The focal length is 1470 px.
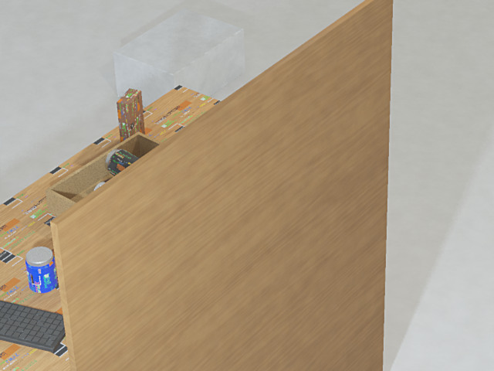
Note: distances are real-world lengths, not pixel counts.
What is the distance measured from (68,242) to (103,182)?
96.2cm

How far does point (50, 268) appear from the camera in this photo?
12.638 ft

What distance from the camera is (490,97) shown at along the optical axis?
6.307 metres

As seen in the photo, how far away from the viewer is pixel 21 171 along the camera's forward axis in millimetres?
5964

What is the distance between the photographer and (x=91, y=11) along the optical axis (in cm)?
706.3

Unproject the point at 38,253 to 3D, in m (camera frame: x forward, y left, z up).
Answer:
(3.858, 0.550, -0.180)

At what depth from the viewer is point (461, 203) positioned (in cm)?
568.7

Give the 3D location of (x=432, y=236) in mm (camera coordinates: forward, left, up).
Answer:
(5524, -700, -191)

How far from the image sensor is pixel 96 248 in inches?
129.99

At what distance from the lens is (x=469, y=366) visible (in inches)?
194.08

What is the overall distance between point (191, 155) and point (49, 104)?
9.846 feet

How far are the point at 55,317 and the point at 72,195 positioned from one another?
54.6cm

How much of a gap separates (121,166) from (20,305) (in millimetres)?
577

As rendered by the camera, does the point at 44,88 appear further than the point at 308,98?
Yes

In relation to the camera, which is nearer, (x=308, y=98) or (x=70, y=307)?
(x=70, y=307)

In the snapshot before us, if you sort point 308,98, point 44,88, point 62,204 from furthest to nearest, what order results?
1. point 44,88
2. point 62,204
3. point 308,98

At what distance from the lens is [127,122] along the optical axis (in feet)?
14.304
